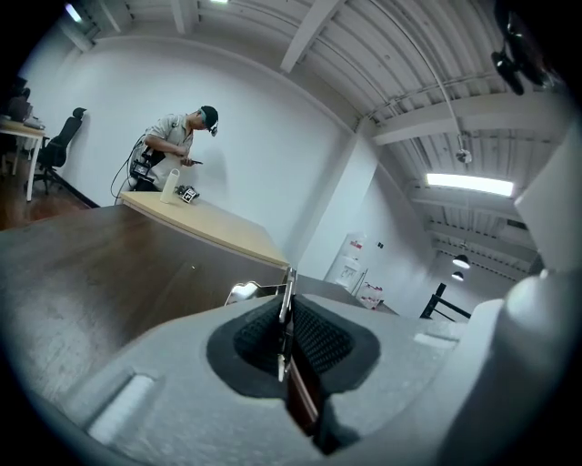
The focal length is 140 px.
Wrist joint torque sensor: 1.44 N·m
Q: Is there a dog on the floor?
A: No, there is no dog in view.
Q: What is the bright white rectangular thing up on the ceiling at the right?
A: It is a ceiling light.
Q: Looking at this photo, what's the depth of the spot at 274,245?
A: 103 cm.
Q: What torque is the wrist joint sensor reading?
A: 1.44 N·m
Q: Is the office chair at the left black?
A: Yes, it's black.
